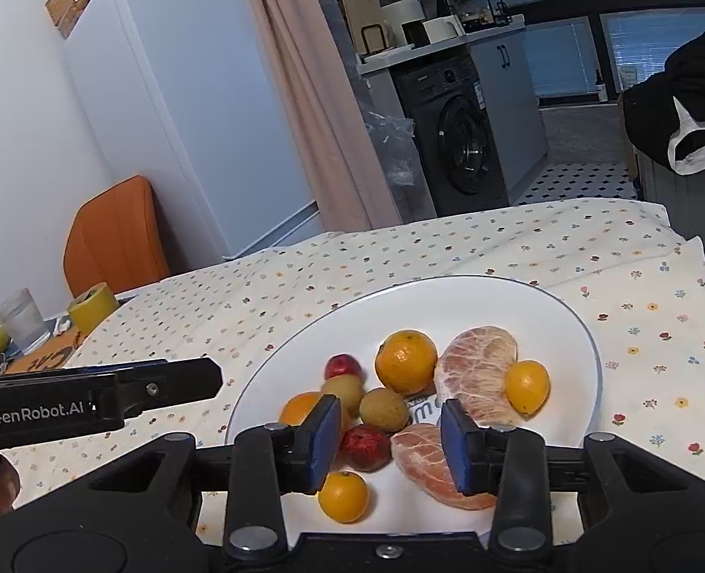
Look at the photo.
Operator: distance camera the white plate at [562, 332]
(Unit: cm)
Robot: Approx. 22.6 centimetres
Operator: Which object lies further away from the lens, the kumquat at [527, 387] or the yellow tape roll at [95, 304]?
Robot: The yellow tape roll
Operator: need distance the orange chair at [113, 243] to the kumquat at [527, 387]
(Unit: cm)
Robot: Approx. 129.5 centimetres
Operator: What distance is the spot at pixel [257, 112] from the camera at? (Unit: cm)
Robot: Approx. 115.2 centimetres
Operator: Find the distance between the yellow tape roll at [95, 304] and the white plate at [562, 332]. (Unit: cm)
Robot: Approx. 62.7 centimetres
